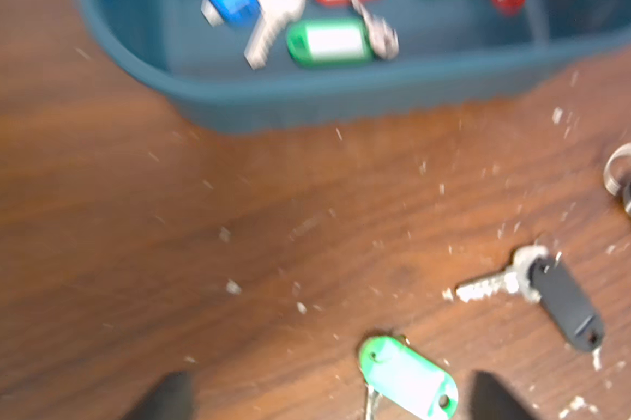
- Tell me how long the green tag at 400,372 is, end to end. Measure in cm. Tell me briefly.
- 5.2cm.
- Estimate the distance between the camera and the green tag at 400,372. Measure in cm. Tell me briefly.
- 16.7cm or so.
